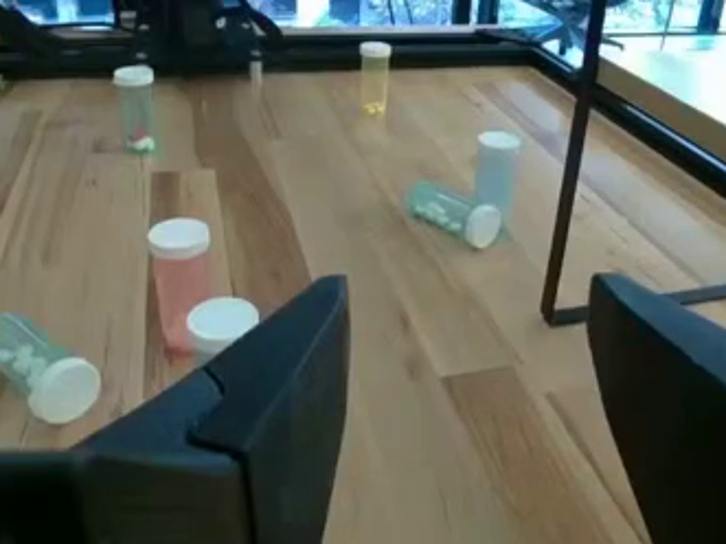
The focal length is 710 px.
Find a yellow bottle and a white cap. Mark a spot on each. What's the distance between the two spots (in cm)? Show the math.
Yellow bottle: at (378, 51), depth ≈ 62.8 cm
White cap: at (176, 238), depth ≈ 31.3 cm
Offset in the image plane ≈ 15.8 cm
Depth offset = 62.8 - 31.3 = 31.5 cm
Straight-line distance = √(offset in the image plane² + depth offset²) = √(15.8² + 31.5²) = 35.2 cm
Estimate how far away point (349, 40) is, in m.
0.780
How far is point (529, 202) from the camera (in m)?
0.504
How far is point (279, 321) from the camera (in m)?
0.087
